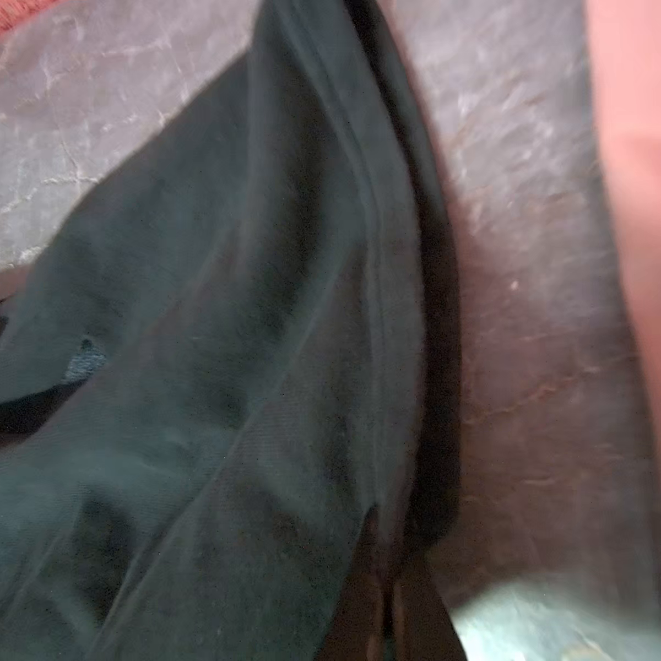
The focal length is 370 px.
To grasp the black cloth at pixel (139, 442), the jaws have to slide left.
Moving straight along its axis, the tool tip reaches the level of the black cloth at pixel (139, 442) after 4.4 centimetres.
